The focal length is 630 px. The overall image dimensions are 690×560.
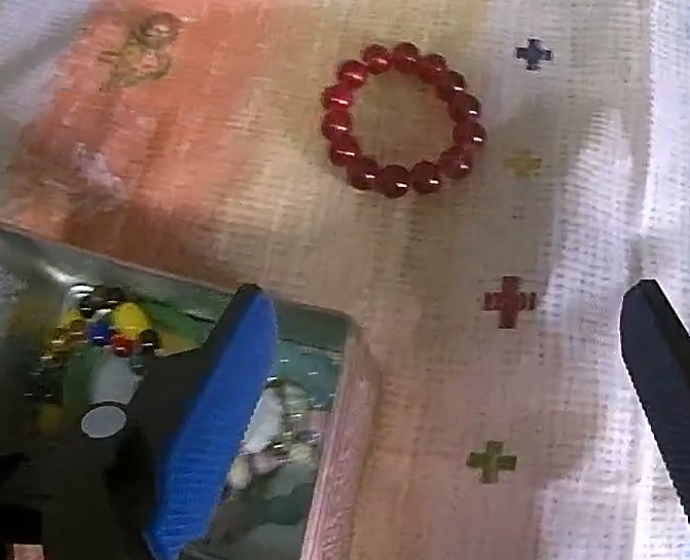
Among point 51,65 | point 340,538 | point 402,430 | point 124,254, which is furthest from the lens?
point 51,65

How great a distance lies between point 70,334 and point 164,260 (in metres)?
0.051

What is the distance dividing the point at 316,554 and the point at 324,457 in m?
0.026

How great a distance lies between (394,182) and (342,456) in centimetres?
11.4

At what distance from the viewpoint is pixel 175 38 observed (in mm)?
289

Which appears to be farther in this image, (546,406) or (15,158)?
(15,158)

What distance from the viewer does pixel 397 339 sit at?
234 millimetres

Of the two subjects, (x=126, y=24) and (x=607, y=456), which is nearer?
(x=607, y=456)

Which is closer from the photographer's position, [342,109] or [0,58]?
[342,109]

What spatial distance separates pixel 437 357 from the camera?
22.8 centimetres

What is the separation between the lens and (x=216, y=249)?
10.05 inches

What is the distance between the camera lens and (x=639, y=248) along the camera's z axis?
22.6 centimetres

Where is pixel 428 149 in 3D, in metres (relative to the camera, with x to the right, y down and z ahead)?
(0.034, -0.053, 0.252)

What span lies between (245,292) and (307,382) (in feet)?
0.389

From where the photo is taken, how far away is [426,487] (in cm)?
21.1

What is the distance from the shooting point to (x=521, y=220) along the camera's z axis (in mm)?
234

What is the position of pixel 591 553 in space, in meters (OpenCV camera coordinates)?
(0.076, 0.096, 0.187)

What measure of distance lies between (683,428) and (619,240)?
0.520 ft

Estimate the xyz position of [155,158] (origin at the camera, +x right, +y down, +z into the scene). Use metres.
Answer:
(-0.085, -0.050, 0.270)

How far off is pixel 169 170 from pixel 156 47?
69 mm

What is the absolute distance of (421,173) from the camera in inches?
9.60

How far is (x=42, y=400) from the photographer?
0.784 ft

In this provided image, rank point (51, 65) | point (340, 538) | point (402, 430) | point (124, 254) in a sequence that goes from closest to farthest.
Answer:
point (340, 538) < point (402, 430) < point (124, 254) < point (51, 65)
